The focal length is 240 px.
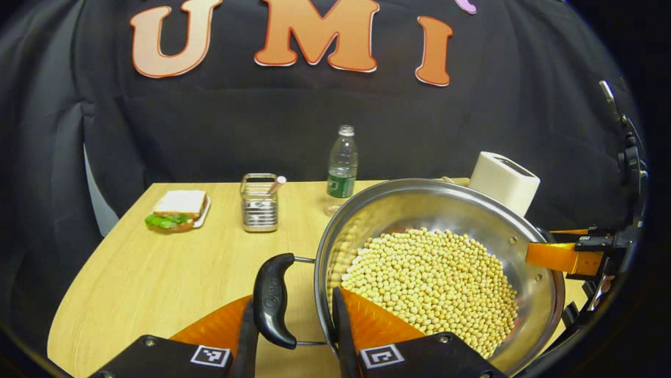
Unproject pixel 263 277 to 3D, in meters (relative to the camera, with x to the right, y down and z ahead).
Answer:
(-0.042, 0.061, 0.128)

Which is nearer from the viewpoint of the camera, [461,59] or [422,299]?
[422,299]

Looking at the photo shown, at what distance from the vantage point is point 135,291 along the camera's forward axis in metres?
0.238

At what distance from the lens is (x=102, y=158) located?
50.3cm

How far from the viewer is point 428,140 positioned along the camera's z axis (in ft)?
2.525

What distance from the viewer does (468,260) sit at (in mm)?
222

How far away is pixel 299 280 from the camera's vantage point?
34.4 centimetres

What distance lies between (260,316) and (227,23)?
735mm

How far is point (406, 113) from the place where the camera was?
71.4 cm

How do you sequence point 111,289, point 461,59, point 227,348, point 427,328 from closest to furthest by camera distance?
point 227,348 → point 427,328 → point 111,289 → point 461,59

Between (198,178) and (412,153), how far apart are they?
0.746 meters

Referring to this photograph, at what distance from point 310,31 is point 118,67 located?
0.627m

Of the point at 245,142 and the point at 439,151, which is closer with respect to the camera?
the point at 245,142

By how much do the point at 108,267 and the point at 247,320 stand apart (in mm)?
403

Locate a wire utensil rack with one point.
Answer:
[259,202]

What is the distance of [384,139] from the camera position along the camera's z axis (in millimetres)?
744

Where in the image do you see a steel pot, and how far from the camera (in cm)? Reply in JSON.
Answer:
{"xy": [484, 218], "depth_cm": 24.3}

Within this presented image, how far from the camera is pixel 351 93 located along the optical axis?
0.654m

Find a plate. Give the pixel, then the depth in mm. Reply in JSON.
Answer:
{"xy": [205, 211], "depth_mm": 464}

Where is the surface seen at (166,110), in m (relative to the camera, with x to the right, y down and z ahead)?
(-0.505, -0.275, 0.540)
